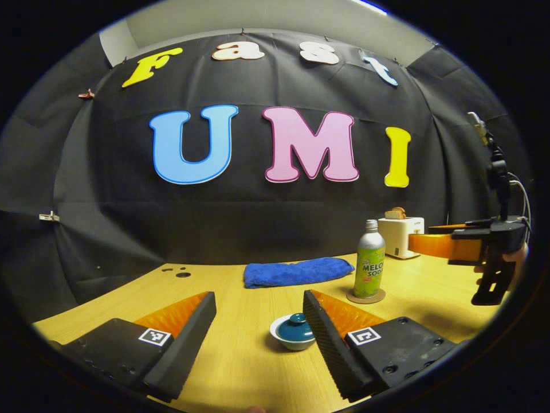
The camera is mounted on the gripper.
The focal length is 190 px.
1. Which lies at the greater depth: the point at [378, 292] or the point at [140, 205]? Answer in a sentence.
Given the point at [378, 292] and the point at [140, 205], the farther one from the lens is the point at [140, 205].
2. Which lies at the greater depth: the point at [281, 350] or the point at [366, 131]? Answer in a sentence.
Given the point at [281, 350] and the point at [366, 131], the farther one from the lens is the point at [366, 131].
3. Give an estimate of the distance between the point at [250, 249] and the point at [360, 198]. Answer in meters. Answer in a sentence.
From the point at [250, 249] to the point at [360, 198] it is 0.483 meters.
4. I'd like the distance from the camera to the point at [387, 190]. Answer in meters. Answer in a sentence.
The camera depth at the point at [387, 190] is 0.698 meters.
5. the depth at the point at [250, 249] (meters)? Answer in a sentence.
The camera sees the point at [250, 249] at a depth of 0.650 meters.
